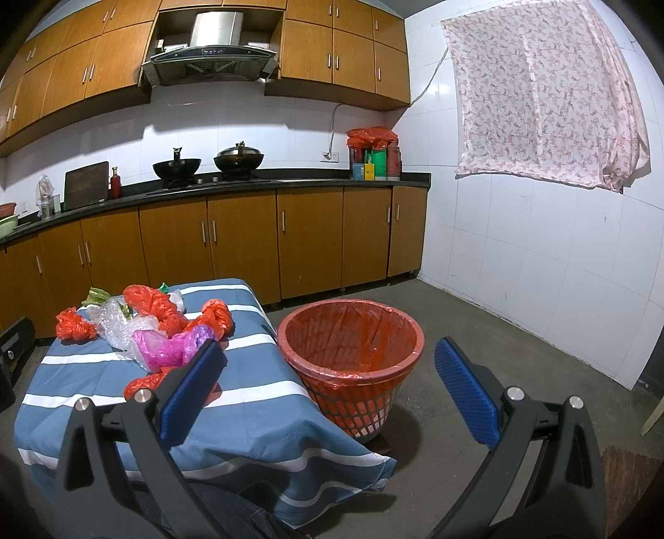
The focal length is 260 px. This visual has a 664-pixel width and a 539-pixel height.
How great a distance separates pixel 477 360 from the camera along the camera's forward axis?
3.370ft

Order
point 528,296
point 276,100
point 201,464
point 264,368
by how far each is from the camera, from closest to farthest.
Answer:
point 201,464
point 264,368
point 528,296
point 276,100

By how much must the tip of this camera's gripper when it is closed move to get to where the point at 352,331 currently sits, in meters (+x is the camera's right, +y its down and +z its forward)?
(0.053, 0.110, 0.476)

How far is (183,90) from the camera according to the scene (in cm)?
125.4

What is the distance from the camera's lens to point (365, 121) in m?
1.959

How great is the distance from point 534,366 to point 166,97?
2799 millimetres

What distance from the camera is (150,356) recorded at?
25.4cm

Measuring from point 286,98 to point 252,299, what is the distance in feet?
5.689

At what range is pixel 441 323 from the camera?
136.7cm

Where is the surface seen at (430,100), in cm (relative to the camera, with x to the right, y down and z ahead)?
(76.7, -130.9, 152.4)

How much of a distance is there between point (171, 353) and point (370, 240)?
1.492m

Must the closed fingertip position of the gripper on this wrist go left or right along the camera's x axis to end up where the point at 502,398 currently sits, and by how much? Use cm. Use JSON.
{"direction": "right", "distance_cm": 6.0}

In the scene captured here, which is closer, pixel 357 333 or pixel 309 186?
pixel 357 333

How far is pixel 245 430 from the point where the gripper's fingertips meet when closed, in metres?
0.224

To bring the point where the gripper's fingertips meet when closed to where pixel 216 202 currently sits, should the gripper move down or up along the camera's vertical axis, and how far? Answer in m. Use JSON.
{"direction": "up", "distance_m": 0.380}

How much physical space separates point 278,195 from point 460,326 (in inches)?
49.60

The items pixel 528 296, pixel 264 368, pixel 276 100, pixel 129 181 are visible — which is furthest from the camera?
pixel 276 100

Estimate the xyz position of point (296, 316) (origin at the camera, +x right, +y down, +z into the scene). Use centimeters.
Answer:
(-7.1, 9.7, 52.6)

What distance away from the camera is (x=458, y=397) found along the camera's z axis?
89mm

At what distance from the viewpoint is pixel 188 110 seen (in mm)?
1333

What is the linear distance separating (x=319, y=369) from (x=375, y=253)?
4.646 feet

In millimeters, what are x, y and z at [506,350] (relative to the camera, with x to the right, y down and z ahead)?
(932, 419, 1060)

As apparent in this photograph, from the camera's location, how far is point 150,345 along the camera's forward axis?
10.35 inches

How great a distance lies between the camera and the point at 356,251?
1.642 m

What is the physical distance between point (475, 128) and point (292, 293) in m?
1.665

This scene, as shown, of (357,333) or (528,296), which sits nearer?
(357,333)

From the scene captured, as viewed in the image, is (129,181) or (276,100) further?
(276,100)
